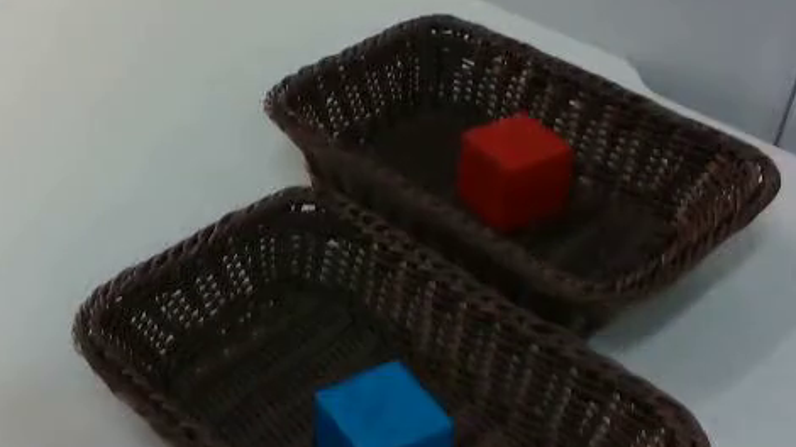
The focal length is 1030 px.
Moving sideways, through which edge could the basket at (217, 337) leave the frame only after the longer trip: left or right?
right
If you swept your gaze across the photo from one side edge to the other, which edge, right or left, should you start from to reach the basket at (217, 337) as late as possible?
right
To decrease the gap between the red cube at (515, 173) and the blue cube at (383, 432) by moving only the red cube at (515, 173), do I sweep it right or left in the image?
left
